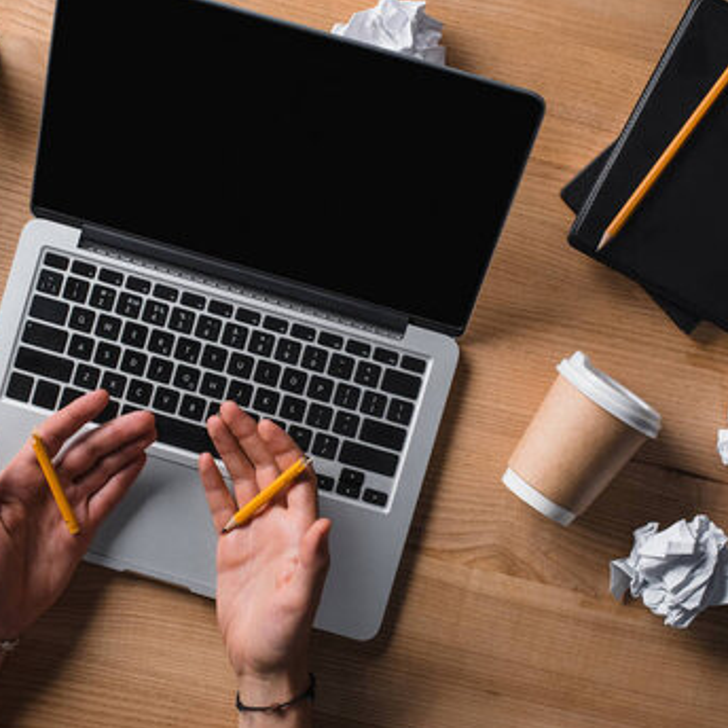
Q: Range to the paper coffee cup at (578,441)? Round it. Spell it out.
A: Eighty-two centimetres
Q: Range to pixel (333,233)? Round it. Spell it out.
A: Eighty-two centimetres
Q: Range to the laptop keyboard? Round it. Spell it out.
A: Eighty-five centimetres
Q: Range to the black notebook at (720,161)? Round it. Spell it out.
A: Eighty-four centimetres
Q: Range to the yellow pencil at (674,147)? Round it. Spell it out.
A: Eighty-four centimetres
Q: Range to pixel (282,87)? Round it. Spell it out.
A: Seventy-nine centimetres
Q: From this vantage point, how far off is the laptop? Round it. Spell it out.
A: Eighty-four centimetres
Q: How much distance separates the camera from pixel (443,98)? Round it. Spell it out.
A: Seventy-seven centimetres
